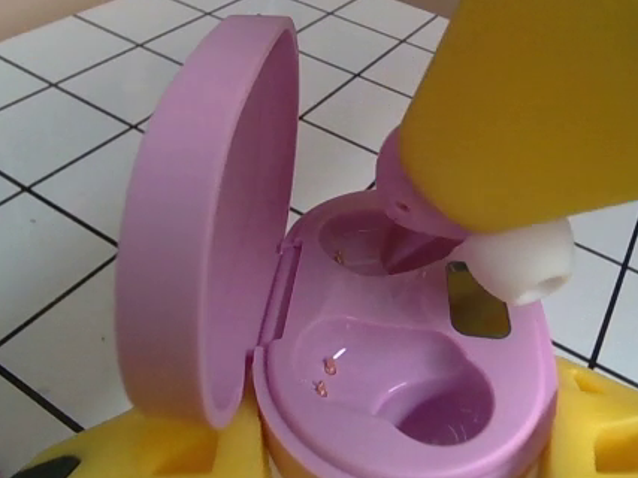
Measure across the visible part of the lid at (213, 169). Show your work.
Physical span ≈ 4.7 cm
Endpoints: (170, 412), (241, 15)
Span in pixels = √((241 − 170)² + (412 − 15)²) = 403 px
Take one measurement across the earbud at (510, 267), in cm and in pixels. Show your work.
Physical span ≈ 1.2 cm
Endpoints: (472, 274), (572, 257)
Span in pixels = √((572 − 472)² + (274 − 257)²) = 101 px
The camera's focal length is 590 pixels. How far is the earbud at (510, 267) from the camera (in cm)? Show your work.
Distance = focal length × physical span / span in pixels = 590 × 1.2 / 101 = 7.0 cm
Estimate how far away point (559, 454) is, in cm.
6.4
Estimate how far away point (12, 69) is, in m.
0.538
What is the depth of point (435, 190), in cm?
6.6
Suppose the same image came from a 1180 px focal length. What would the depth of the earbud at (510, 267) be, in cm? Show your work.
Distance = focal length × physical span / span in pixels = 1180 × 1.2 / 101 = 14.0 cm
